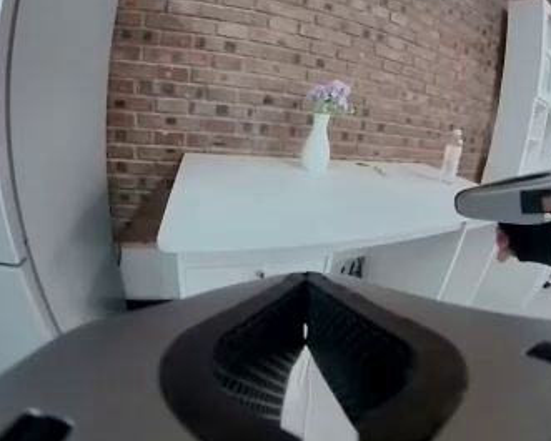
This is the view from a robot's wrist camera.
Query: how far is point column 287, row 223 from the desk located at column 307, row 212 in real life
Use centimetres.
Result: That's roughly 7.7 cm.
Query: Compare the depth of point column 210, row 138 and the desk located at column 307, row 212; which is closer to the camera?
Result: The desk located at column 307, row 212 is nearer the lens.
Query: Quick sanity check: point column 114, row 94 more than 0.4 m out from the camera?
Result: yes
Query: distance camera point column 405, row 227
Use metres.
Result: About 0.534 m from the camera.
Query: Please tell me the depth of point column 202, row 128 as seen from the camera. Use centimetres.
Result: Depth: 86.2 cm.
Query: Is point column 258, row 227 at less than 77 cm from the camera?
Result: yes
